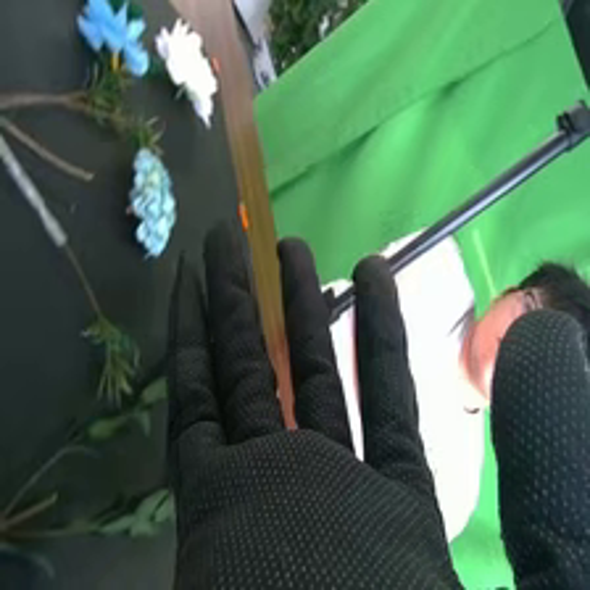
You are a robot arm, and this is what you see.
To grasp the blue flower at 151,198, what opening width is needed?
About 0.027 metres.
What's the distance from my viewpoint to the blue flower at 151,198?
Roughly 0.212 metres.
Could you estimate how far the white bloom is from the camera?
The depth is 0.320 metres.
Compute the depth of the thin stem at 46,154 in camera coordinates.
About 0.176 metres from the camera.
